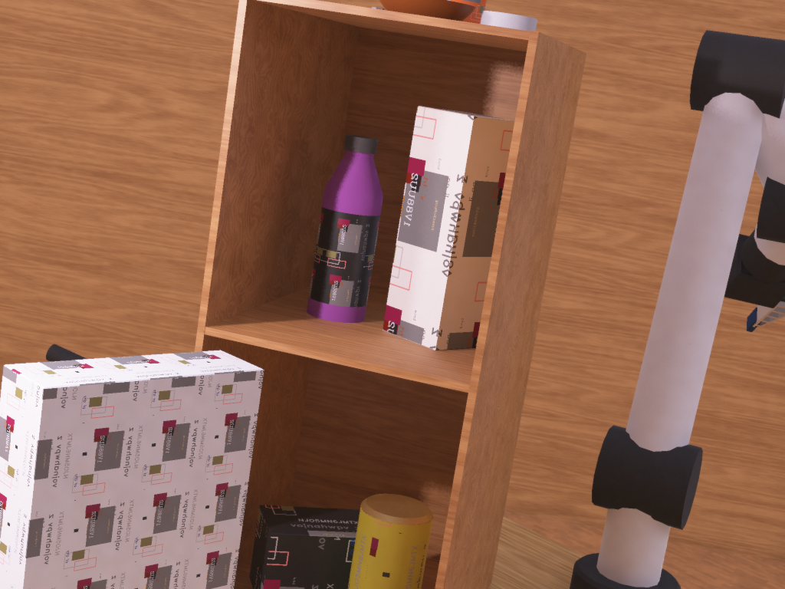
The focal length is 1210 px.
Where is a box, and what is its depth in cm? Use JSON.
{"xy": [303, 547], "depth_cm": 111.8}
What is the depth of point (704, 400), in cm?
362.7
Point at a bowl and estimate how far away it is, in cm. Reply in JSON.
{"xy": [430, 8], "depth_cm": 104.2}
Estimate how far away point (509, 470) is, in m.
1.243
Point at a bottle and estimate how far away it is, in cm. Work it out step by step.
Pixel: (347, 235)
Edge pixels: (334, 320), (362, 136)
Span in the image = √((362 − 334)² + (320 − 136)²) = 186 px
True span ≈ 16.7 cm
Depth = focal length × true span / span in the image = 1210 × 16.7 / 186 = 108.6 cm
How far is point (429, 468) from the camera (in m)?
1.284
